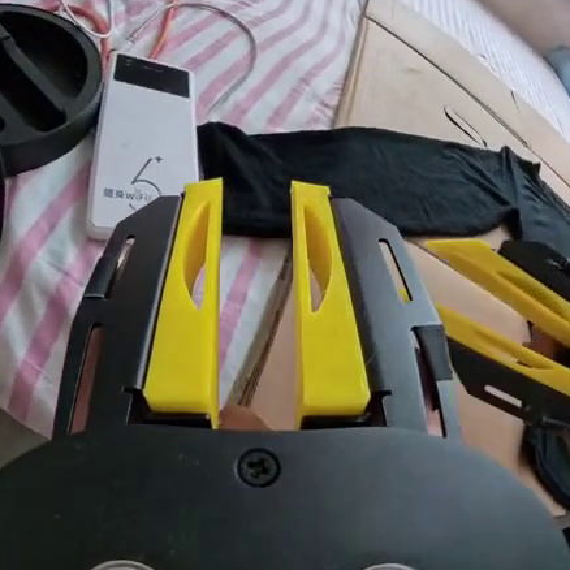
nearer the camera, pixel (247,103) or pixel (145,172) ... Pixel (145,172).
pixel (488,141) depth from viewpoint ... 73.4 centimetres.
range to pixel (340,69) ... 55.5 centimetres.
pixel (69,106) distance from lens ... 24.4 centimetres.
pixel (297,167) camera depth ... 41.0 centimetres.
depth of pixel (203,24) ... 42.7 centimetres.
